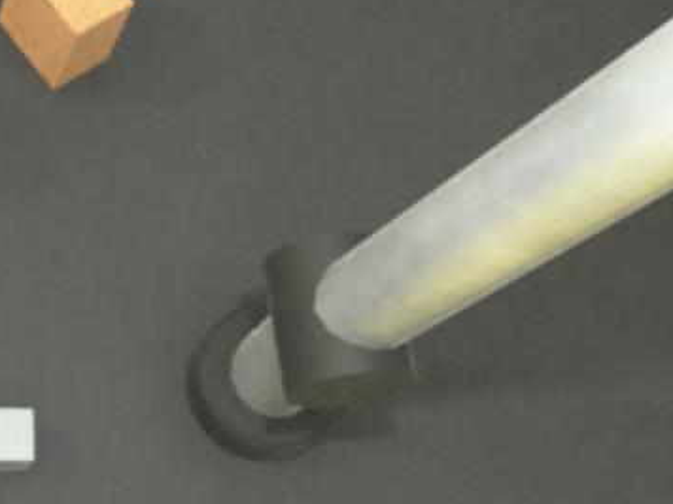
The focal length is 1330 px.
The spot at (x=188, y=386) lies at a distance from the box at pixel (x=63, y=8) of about 25.4 centimetres.
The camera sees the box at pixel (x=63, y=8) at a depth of 83.4 centimetres.
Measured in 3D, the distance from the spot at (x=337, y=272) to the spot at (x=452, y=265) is 9.4 centimetres.
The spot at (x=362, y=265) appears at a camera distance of 68.3 centimetres.
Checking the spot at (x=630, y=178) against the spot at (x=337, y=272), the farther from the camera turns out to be the spot at (x=337, y=272).
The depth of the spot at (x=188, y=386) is 84.8 centimetres.
